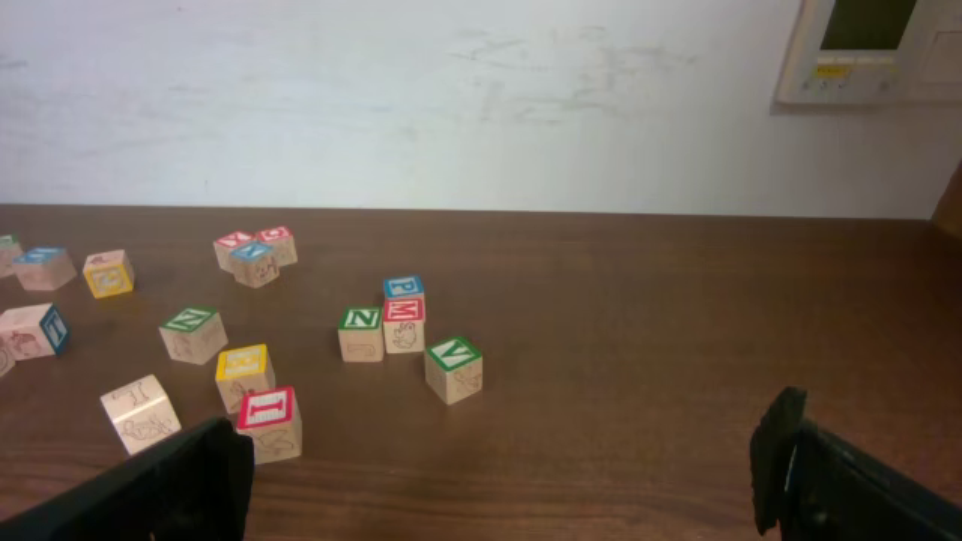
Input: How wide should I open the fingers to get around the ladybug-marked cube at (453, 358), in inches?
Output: It measures about 1.7 in.
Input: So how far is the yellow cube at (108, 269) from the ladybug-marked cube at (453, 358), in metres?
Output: About 0.342 m.
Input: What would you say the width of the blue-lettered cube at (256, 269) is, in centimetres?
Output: Looks like 4.1 cm.
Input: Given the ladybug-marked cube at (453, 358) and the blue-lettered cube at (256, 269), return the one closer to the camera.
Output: That would be the ladybug-marked cube.
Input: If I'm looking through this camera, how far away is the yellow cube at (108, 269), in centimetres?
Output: Approximately 43.9 cm.
